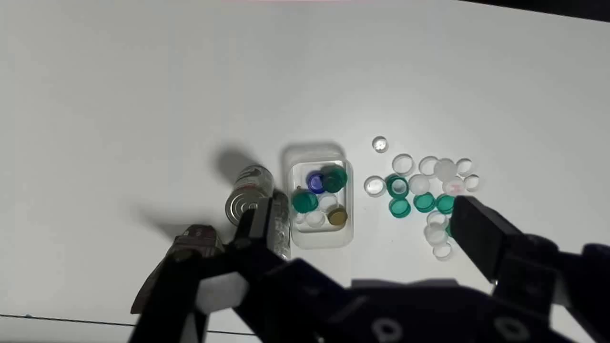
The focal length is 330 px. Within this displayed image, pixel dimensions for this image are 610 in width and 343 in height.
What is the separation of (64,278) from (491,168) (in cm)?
90.4

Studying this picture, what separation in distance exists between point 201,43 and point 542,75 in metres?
0.58

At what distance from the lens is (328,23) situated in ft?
1.72

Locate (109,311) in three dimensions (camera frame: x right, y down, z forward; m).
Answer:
(-0.429, 0.317, 0.736)

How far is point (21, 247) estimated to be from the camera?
0.67 meters

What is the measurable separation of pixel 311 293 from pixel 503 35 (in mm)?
615

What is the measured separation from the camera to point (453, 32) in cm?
53.3

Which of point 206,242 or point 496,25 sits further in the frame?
point 206,242

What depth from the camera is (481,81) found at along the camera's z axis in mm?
563

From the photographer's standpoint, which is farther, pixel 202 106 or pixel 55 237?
pixel 55 237

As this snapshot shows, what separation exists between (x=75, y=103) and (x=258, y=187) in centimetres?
35.4

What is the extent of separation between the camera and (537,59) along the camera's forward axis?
55.1 cm

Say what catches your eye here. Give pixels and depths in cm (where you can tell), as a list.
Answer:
- small clear disc (379, 144)
- white table (143, 71): 54.7 cm
- clear open tub (321, 240)

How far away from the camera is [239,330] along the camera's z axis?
76.5 cm

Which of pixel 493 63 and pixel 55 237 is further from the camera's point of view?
pixel 55 237

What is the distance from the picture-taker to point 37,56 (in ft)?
1.76

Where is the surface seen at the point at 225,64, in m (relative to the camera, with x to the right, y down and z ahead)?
(-0.125, -0.179, 0.545)

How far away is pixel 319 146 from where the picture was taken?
0.60 metres
